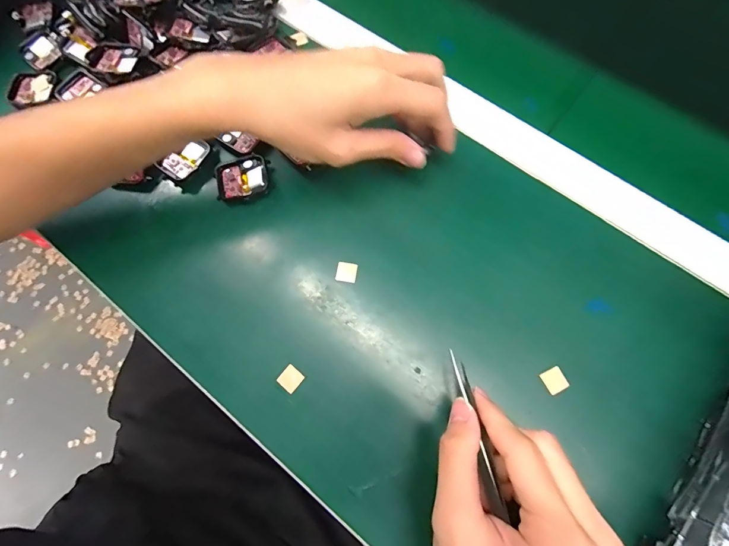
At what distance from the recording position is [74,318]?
42.09 inches

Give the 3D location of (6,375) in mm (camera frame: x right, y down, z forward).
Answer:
(-1008, 290, 1028)

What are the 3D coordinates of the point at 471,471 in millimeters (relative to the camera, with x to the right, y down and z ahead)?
(60, 111, 204)

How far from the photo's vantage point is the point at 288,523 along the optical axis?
433 millimetres

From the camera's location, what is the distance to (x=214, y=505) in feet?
1.354

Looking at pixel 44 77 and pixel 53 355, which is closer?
pixel 44 77

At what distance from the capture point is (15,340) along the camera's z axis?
106.0 centimetres

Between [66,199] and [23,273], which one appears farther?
[23,273]

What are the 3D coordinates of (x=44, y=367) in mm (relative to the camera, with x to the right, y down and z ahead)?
(-902, 265, 1029)

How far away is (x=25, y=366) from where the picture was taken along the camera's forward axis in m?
1.031

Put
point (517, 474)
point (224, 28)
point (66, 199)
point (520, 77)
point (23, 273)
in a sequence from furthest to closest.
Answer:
1. point (23, 273)
2. point (520, 77)
3. point (224, 28)
4. point (66, 199)
5. point (517, 474)

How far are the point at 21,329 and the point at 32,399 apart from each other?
21.5 cm

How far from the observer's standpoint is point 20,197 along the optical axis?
0.251 m

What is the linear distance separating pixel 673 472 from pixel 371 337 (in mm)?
223

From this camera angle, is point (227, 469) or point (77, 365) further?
point (77, 365)

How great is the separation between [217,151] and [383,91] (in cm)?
17.4

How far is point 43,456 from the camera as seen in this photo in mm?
962

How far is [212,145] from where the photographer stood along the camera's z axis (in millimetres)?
324

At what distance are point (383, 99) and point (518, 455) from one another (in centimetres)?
22.4

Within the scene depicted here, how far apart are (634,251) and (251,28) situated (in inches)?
14.99

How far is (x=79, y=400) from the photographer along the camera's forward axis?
101.0cm

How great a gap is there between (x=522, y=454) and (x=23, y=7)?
59.1cm

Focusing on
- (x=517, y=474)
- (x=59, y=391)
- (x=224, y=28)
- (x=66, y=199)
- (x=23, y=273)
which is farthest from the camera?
(x=23, y=273)
